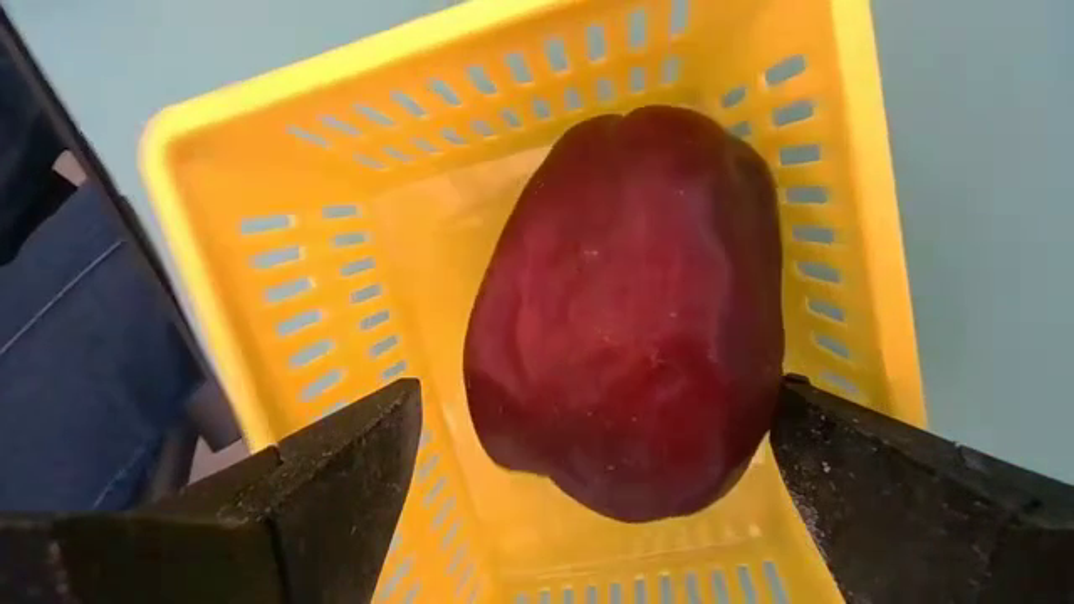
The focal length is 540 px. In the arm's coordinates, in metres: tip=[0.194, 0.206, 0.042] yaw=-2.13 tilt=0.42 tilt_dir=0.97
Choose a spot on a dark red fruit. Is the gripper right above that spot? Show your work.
Dark red fruit: pixel (630, 311)
Going straight down, the gripper lands at: (590, 397)
Offset right in the picture: about 0.010 m
Offset up in the picture: about 0.022 m
Picture right, in the arm's axes = (cos(yaw), sin(yaw)) = (cos(-2.13), sin(-2.13)) = (-0.531, -0.848)
Picture up, in the arm's axes = (-sin(yaw), cos(yaw)) = (0.848, -0.531)
Move = offset right * picture right + offset up * picture up = 0.010 * (-0.531, -0.848) + 0.022 * (0.848, -0.531) = (0.013, -0.020) m
Target = tip + move = (0.194, 0.206) + (0.013, -0.020) = (0.207, 0.186) m
Length of the move = sqrt(0.013^2 + (-0.020)^2) = 0.024 m
Lined up (within 0.02 m)? 0.024 >= 0.02, so no
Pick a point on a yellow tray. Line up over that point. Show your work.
Yellow tray: pixel (287, 252)
Going straight down, the gripper lands at: (590, 397)
Offset right in the picture: about -0.075 m
Offset up in the picture: about 0.022 m
Picture right, in the arm's axes = (cos(yaw), sin(yaw)) = (cos(-2.13), sin(-2.13)) = (-0.531, -0.848)
Picture up, in the arm's axes = (-sin(yaw), cos(yaw)) = (0.848, -0.531)
Move = offset right * picture right + offset up * picture up = -0.075 * (-0.531, -0.848) + 0.022 * (0.848, -0.531) = (0.058, 0.052) m
Target = tip + move = (0.194, 0.206) + (0.058, 0.052) = (0.252, 0.258) m
Length of the move = sqrt(0.058^2 + 0.052^2) = 0.078 m
Already lined up (within 0.02 m)? 0.078 >= 0.02, so no
